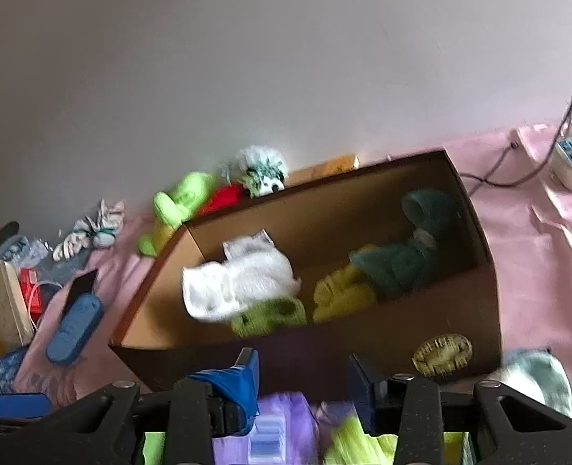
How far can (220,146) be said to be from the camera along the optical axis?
737 mm

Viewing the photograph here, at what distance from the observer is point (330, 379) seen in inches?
10.69

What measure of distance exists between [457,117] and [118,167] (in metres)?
0.699

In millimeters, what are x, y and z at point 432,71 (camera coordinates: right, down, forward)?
(231, -263, 566)

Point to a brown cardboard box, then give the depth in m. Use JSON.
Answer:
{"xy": [476, 325], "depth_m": 0.231}

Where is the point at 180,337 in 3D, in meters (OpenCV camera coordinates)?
(-0.117, 0.112, 0.410)

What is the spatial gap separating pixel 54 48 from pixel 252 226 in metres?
0.659

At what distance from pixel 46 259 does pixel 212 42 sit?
646 millimetres

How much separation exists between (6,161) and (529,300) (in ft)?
3.957

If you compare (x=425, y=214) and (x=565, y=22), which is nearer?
(x=425, y=214)

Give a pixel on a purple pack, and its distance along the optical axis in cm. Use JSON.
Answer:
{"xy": [274, 425], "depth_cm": 24.4}

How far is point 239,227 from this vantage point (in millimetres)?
462

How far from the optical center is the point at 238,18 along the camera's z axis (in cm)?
59.2

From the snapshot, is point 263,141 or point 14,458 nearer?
point 14,458

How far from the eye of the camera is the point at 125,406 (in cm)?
7.3

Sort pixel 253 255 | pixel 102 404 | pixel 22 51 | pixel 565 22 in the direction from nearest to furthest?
pixel 102 404 → pixel 253 255 → pixel 565 22 → pixel 22 51

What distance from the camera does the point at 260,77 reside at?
0.644 meters

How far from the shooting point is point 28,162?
88.2 cm

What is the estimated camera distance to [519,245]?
0.360 m
